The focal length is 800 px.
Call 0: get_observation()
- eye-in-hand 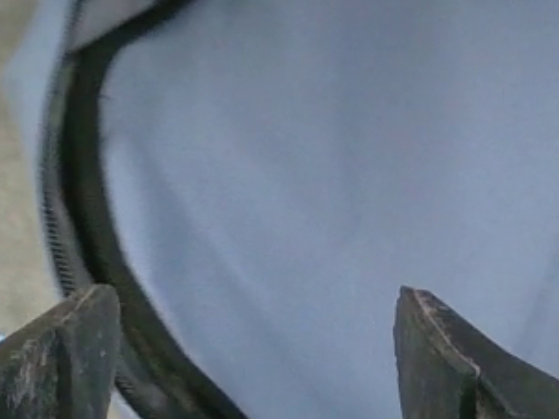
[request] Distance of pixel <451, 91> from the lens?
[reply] about 29.2 cm
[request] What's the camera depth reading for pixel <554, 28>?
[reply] about 30.4 cm
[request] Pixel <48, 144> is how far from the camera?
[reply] about 22.9 cm
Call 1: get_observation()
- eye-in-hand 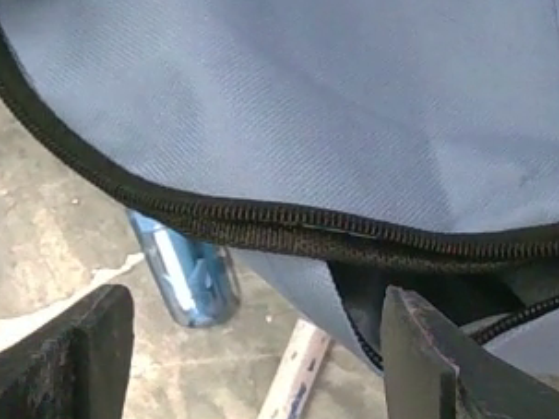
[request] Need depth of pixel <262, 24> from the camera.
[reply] about 21.1 cm
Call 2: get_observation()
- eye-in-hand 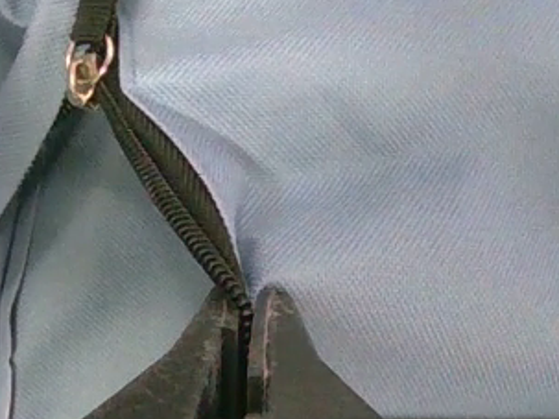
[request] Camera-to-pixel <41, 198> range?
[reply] about 22.5 cm
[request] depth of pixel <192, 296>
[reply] about 22.1 cm
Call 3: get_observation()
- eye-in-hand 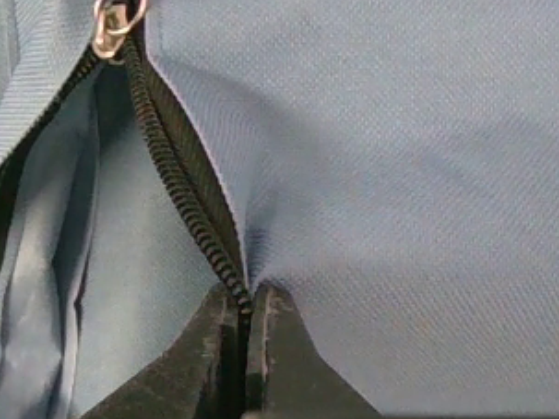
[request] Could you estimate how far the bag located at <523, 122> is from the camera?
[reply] about 20.3 cm
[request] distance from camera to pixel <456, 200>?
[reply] about 20.1 cm
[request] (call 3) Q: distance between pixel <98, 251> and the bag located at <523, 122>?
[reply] about 11.9 cm
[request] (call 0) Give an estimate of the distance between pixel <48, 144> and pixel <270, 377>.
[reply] about 9.8 cm
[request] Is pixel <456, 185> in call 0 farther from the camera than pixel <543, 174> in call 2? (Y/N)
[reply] Y
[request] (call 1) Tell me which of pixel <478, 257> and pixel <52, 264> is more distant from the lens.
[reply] pixel <52, 264>
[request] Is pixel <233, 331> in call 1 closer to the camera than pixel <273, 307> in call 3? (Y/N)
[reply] N
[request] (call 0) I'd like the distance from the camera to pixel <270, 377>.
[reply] about 25.2 cm
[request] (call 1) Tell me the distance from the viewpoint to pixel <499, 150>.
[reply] about 21.4 cm
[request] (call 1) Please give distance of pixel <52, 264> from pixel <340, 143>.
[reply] about 14.8 cm
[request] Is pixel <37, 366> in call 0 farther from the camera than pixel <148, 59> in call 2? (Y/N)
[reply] N
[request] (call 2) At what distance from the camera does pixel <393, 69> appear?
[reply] about 20.7 cm
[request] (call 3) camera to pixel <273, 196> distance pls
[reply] about 20.4 cm
